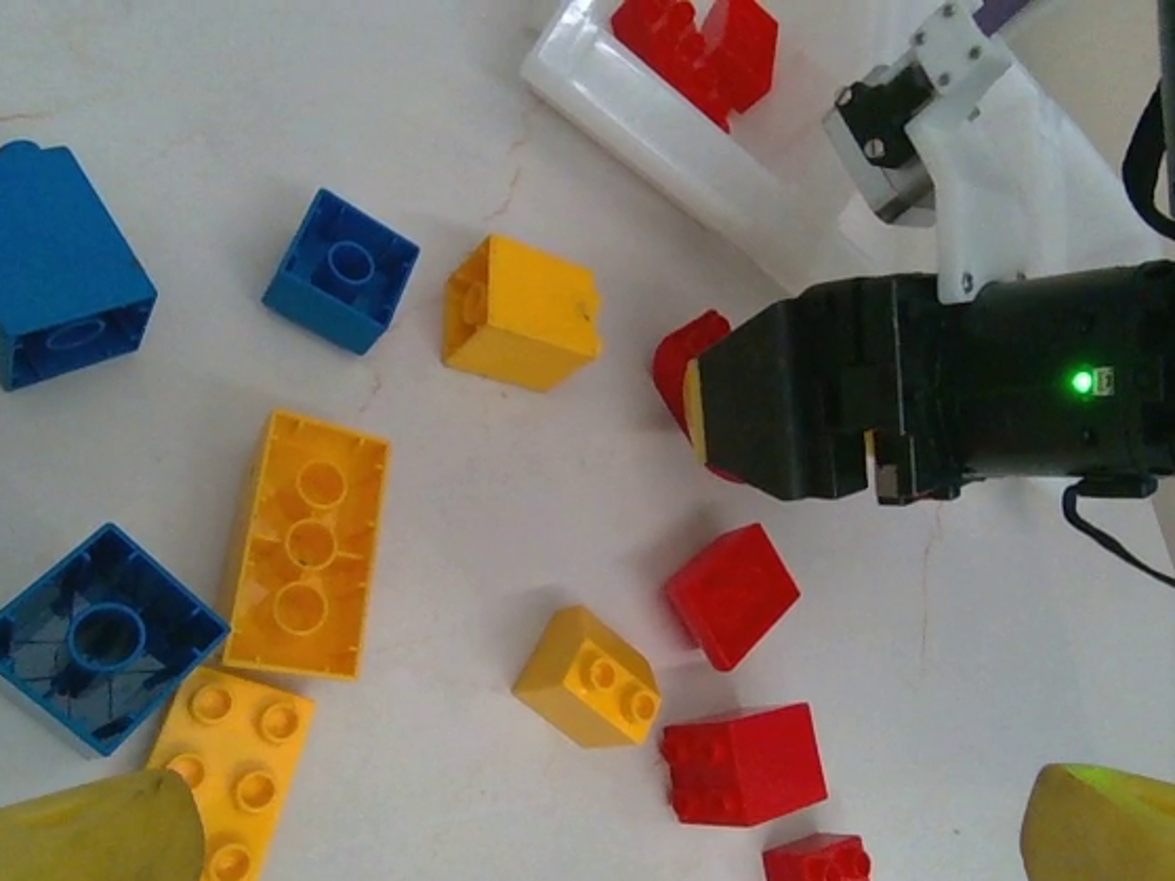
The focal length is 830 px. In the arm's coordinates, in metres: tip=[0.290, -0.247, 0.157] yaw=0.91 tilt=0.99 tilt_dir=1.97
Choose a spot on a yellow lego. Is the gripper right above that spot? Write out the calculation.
Yellow lego: pixel (522, 305)
Where the gripper would land: (275, 817)
Gap right in the picture ≈ 0.046 m
Gap up in the picture ≈ 0.143 m
Picture right, in the arm's axes = (cos(yaw), sin(yaw)) = (cos(0.91), sin(0.91)) = (0.614, 0.790)
Picture up, in the arm's axes = (-sin(yaw), cos(yaw)) = (-0.790, 0.614)
Move = gap right × picture right + gap up × picture up = 0.046 × (0.614, 0.790) + 0.143 × (-0.790, 0.614) = (-0.085, 0.124) m
New position = tip + move = (0.290, -0.247) + (-0.085, 0.124) = (0.205, -0.123) m
Distance to move = √((-0.085)² + 0.124²) = 0.150 m
Lined up (within 0.02 m)? 0.150 ≥ 0.02, so no
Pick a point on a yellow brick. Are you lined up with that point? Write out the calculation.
Yellow brick: pixel (587, 682)
Where the gripper would land: (275, 817)
Gap right in the picture ≈ 0.072 m
Gap up in the picture ≈ 0.034 m
Picture right, in the arm's axes = (cos(yaw), sin(yaw)) = (cos(0.91), sin(0.91)) = (0.614, 0.790)
Picture up, in the arm's axes = (-sin(yaw), cos(yaw)) = (-0.790, 0.614)
Move = gap right × picture right + gap up × picture up = 0.072 × (0.614, 0.790) + 0.034 × (-0.790, 0.614) = (0.017, 0.078) m
New position = tip + move = (0.290, -0.247) + (0.017, 0.078) = (0.307, -0.169) m
Distance to move = √(0.017² + 0.078²) = 0.080 m
Lined up (within 0.02 m)? 0.080 ≥ 0.02, so no
